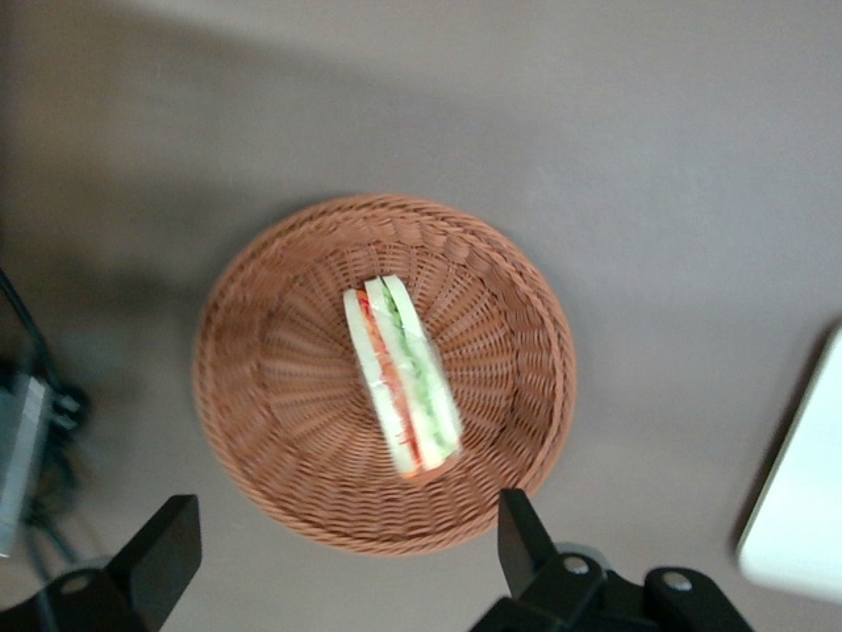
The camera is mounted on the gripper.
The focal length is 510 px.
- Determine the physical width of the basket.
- approx. 29.2 centimeters
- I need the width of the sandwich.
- approx. 5.4 centimeters
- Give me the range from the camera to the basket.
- approx. 38.3 centimeters
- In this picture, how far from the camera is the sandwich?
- approx. 35.4 centimeters
